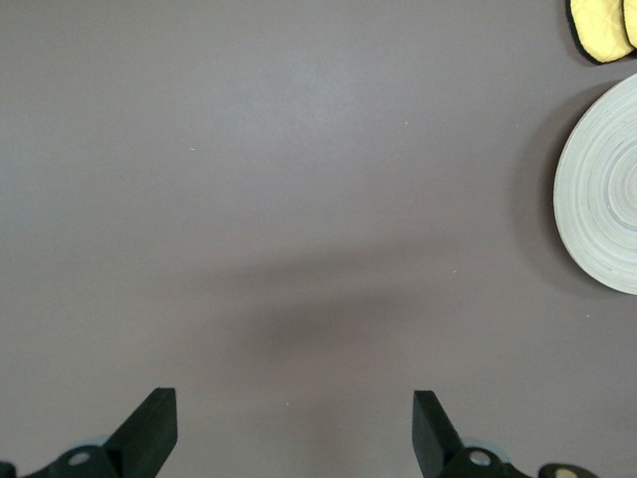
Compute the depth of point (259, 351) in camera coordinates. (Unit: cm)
The depth is 57.5 centimeters.
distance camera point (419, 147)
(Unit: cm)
It's roughly 52.7 centimeters from the lens.
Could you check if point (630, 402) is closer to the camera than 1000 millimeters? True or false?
True.
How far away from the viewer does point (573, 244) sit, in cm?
Estimated at 53.4 centimeters.
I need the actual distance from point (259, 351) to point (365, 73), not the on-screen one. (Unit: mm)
Around 404 millimeters.
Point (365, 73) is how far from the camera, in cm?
I'd say 51.0 centimeters.
